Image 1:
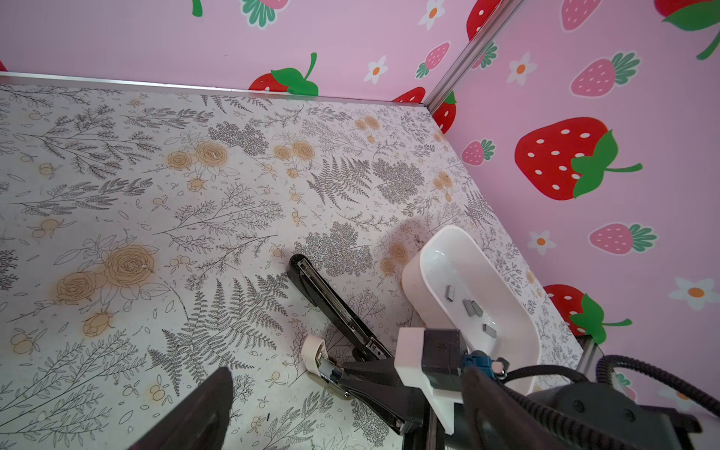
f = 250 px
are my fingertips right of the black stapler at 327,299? Yes
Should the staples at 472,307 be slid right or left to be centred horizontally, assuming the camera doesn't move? left
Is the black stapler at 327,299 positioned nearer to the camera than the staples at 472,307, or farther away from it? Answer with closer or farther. closer
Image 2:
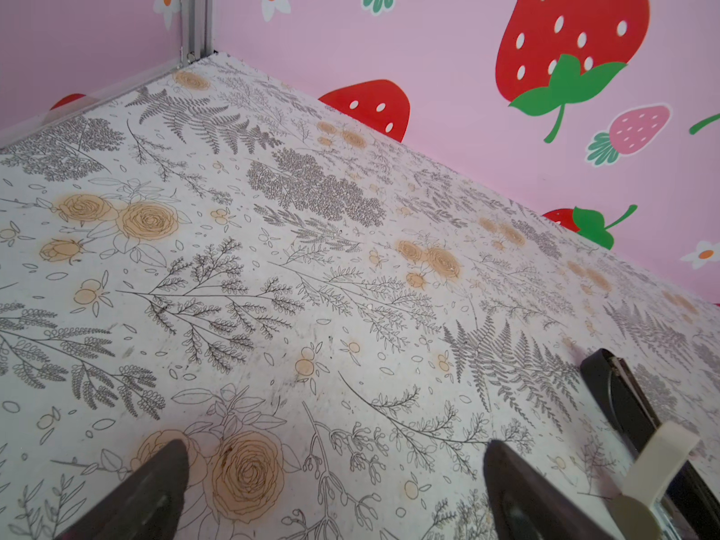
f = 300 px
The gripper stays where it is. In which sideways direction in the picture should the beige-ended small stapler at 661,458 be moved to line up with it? left
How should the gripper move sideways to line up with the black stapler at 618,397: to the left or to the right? right
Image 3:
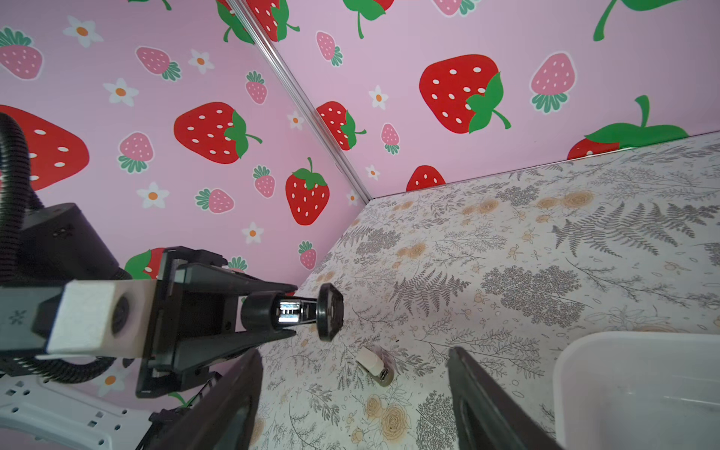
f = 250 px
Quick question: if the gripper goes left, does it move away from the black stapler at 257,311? No
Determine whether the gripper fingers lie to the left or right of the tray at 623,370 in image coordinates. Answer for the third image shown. left
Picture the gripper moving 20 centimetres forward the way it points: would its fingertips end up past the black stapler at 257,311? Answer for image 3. Yes
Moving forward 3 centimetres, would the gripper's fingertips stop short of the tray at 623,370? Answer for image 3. Yes
